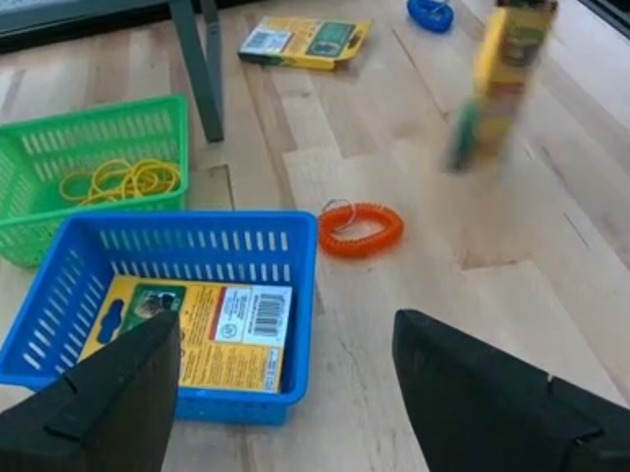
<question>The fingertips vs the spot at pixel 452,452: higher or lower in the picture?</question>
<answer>The fingertips are higher in the picture.</answer>
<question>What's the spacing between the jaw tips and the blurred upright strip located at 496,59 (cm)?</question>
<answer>I estimate 27.5 cm.</answer>
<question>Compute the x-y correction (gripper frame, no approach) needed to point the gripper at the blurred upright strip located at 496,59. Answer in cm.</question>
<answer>Move the gripper 14.0 cm to the right and 4.8 cm up.</answer>
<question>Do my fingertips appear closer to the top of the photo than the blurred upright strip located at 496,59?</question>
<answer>No.</answer>
